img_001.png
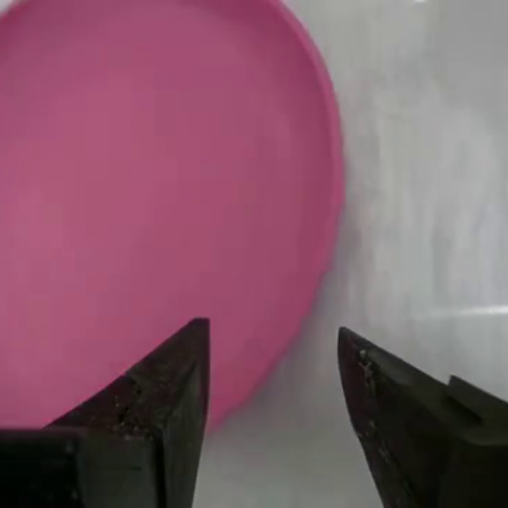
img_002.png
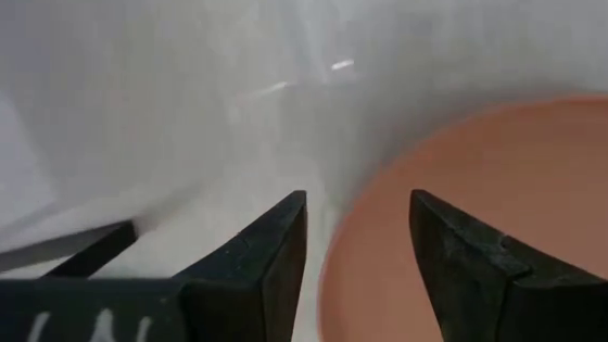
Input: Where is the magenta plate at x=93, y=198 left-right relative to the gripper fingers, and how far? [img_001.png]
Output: The off-center distance of the magenta plate at x=93, y=198 from the gripper centerline is 7 cm left.
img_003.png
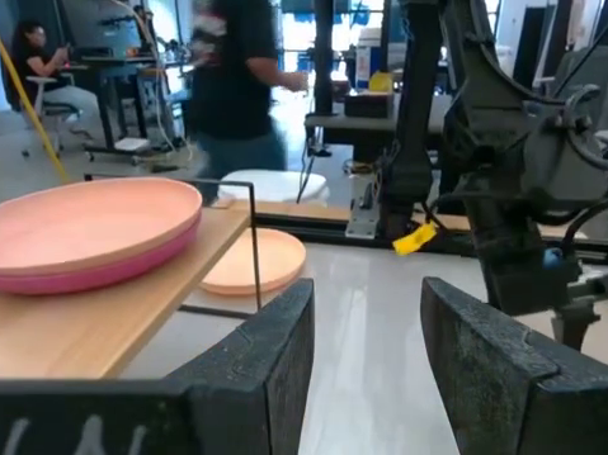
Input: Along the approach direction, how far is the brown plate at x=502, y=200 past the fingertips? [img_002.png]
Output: The along-axis distance from the fingertips to the brown plate at x=502, y=200 works out to 3 cm.
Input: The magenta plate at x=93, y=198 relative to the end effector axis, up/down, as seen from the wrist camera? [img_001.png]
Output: In the wrist view, the vertical jog that puts the tool tip in line with the magenta plate at x=93, y=198 is 1 cm up.
